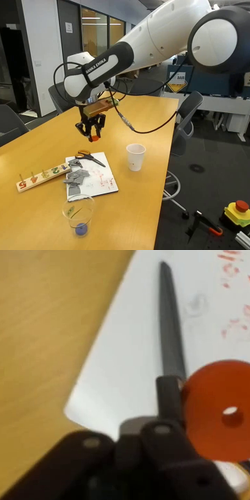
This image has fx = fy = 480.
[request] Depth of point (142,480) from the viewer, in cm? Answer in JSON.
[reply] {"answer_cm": 12.0}
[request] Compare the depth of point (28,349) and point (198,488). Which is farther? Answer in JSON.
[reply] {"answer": "point (28,349)"}
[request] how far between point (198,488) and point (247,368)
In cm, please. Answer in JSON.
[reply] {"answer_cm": 7.1}
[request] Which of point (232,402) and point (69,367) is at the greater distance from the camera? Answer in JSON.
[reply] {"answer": "point (69,367)"}
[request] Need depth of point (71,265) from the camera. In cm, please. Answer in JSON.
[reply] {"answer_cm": 32.5}
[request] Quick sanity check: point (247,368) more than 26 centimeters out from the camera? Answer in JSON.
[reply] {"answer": false}
